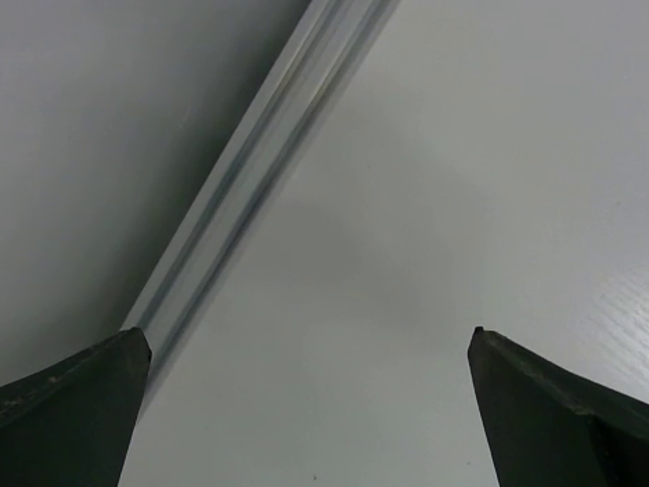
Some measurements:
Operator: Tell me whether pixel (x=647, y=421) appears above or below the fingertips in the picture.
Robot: below
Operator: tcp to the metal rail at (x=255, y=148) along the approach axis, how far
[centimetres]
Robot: 20.1 centimetres
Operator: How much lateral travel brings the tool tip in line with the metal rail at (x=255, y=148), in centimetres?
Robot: left by 3.9 centimetres
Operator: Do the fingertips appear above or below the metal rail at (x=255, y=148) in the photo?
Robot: below
